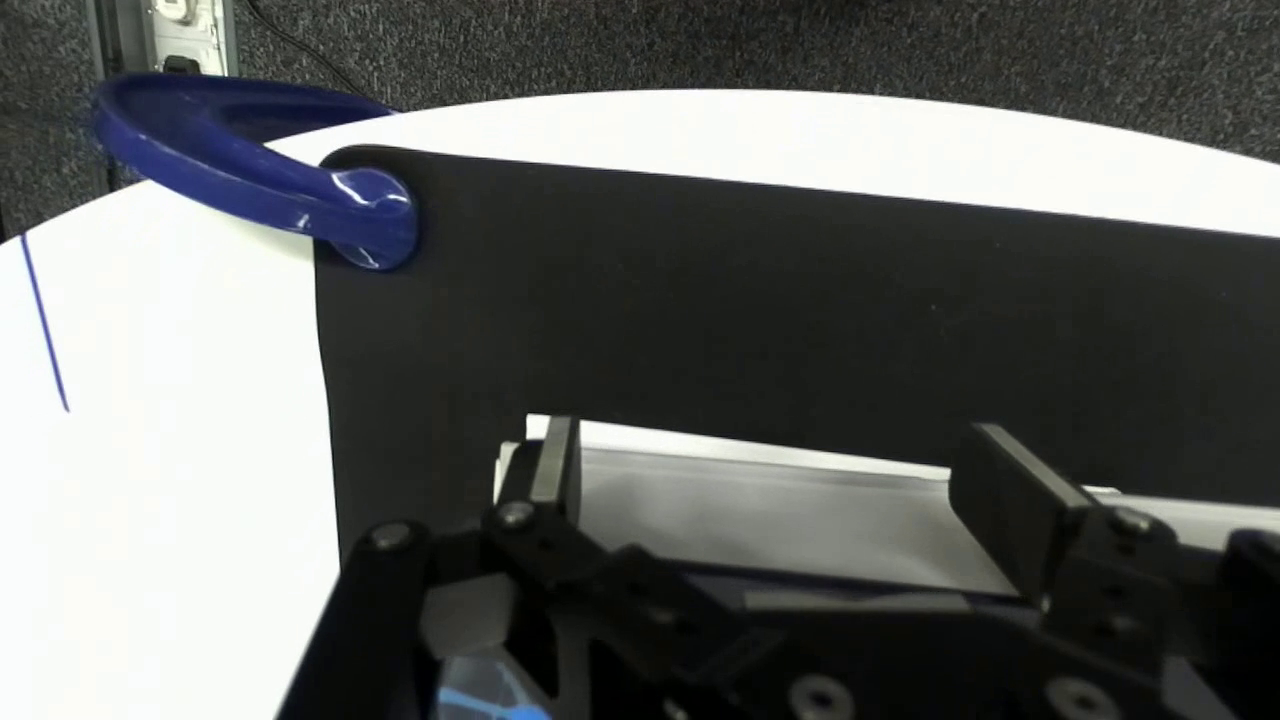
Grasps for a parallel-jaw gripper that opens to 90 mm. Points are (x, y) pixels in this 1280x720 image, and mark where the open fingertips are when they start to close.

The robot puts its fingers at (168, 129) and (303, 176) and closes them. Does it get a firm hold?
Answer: No

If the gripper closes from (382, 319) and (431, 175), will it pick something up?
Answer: No

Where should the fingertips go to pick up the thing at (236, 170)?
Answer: [[241, 239], [294, 93]]

